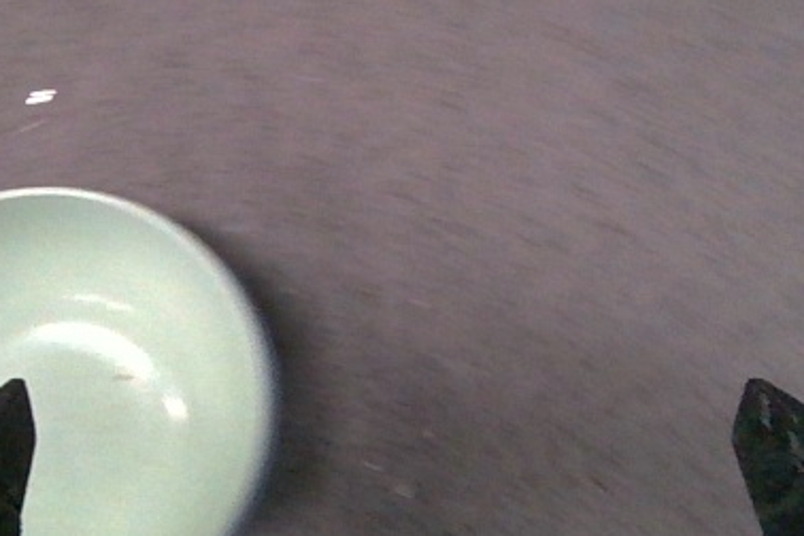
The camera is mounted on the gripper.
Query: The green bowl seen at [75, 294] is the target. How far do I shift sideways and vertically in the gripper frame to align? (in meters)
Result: The in-plane displacement from the gripper axis to the green bowl seen at [75, 294] amounts to 0.087 m to the left and 0.107 m down.
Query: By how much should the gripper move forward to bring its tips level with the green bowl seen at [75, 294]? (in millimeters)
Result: Approximately 170 mm.
